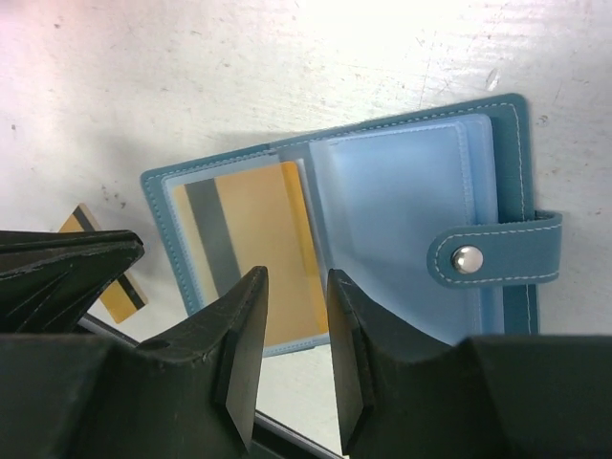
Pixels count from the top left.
Imagine wiping the image blank with a sideways stroke beginning at the left border. Does the card holder at (400, 191) vanish ahead of the centre point? -> no
Stitching this image onto the left end of a panorama, would the card holder at (400, 191) sit nearer the stitch line than the far edge? -> yes
